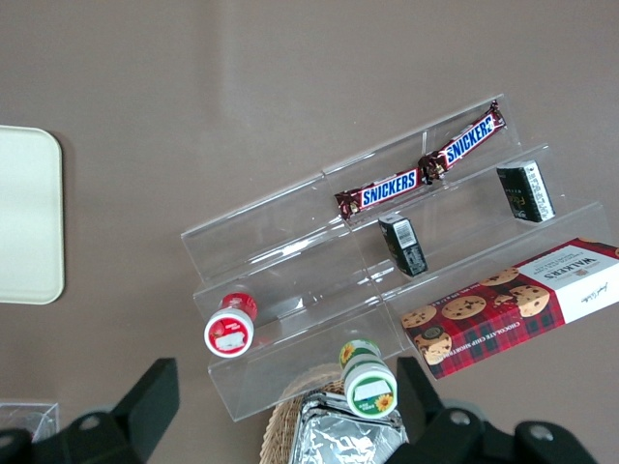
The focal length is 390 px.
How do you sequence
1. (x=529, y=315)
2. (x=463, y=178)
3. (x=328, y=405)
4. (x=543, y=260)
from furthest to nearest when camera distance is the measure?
(x=463, y=178) → (x=328, y=405) → (x=543, y=260) → (x=529, y=315)

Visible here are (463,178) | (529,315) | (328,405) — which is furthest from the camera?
(463,178)

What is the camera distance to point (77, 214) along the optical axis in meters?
0.570

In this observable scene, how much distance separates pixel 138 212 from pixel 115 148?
97 millimetres

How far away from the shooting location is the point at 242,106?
562mm

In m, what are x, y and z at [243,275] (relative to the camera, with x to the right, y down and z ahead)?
(-0.107, 0.068, 0.567)

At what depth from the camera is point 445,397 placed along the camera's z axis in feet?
2.081

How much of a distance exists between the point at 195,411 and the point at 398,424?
1.048ft

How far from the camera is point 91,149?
56.0 centimetres

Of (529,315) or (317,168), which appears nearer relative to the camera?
(529,315)

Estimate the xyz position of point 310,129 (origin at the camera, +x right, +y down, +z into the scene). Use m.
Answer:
(-0.007, -0.149, 0.570)

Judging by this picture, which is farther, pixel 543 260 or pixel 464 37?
pixel 464 37

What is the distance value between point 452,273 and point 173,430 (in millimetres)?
502

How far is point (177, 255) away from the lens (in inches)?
22.94

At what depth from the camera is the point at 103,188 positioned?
22.32 inches

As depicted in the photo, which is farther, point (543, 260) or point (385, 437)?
point (385, 437)

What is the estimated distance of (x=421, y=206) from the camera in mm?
597

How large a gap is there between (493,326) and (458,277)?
10.9cm

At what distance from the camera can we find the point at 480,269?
1.559 ft

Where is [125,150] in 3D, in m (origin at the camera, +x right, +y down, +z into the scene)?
(-0.277, -0.115, 0.562)

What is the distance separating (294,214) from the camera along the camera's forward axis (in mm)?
583

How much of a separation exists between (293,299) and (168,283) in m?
0.192

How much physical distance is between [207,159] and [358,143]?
22.6 cm
